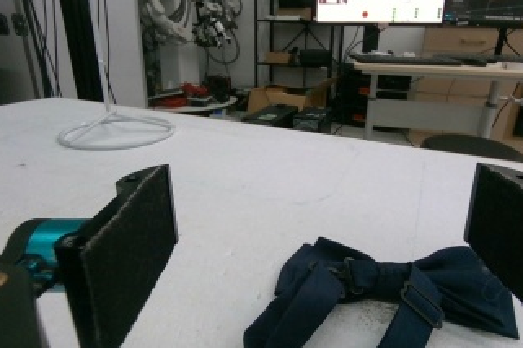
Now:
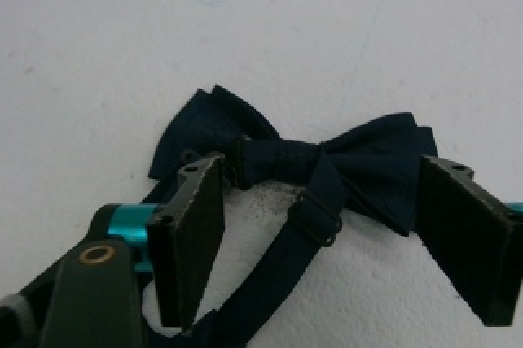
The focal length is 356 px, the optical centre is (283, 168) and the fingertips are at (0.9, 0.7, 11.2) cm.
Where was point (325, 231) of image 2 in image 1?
[433, 314]
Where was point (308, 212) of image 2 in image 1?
[414, 297]
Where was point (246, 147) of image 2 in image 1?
[353, 264]
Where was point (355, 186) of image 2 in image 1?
[447, 290]
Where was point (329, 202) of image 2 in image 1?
[430, 295]
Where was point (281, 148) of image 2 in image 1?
[379, 265]
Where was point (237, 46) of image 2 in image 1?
[324, 224]
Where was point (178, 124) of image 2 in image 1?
[292, 262]
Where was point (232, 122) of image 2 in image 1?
[335, 260]
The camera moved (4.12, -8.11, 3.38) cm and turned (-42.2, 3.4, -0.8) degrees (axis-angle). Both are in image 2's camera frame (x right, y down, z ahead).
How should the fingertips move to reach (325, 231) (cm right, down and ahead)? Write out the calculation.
In image 1: (433, 314)
Lens distortion: small
With the camera's turn undone = (433, 314) rotated by (42.2, -3.4, 0.8) degrees = (406, 41)
Shift in y = 41 - 231 = -190 px
Pixels from centre = 41 - 168 = -127 px
Depth = (focal length * move down - pixels from centre * move ahead) / shift = (356 * (-8.11) - (-127) * 3.38) / (-190) = (-2887.16 - (-429.26)) / (-190) = -2457.9 / (-190) = 12.9 cm
Right of the camera = (x - centre x) * depth / focal length = (325 - 283) * 12.9 / 356 = 1.5 cm
Down from the camera = (y - centre y) * depth / focal length = (231 - 168) * 12.9 / 356 = 2.3 cm
Offset = (right, down, depth) - fingertips = (1.5, 2.3, 12.9) - (0.9, 0.7, 11.2) = (0.6, 1.6, 1.7) cm
Between the fingers? no
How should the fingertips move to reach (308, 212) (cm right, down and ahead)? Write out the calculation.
In image 1: (414, 297)
Lens distortion: small
With the camera's turn undone = (414, 297) rotated by (42.2, -3.4, 0.8) degrees = (391, 24)
Shift in y = 24 - 212 = -188 px
Pixels from centre = 24 - 168 = -144 px
Depth = (focal length * move down - pixels from centre * move ahead) / shift = (356 * (-8.11) - (-144) * 3.38) / (-188) = (-2887.16 - (-486.72)) / (-188) = -2400.44 / (-188) = 12.8 cm
Right of the camera = (x - centre x) * depth / focal length = (308 - 283) * 12.8 / 356 = 0.9 cm
Down from the camera = (y - centre y) * depth / focal length = (212 - 168) * 12.8 / 356 = 1.6 cm
Offset = (right, down, depth) - fingertips = (0.9, 1.6, 12.8) - (0.9, 0.7, 11.2) = (0.0, 0.9, 1.6) cm
Between the fingers? maybe
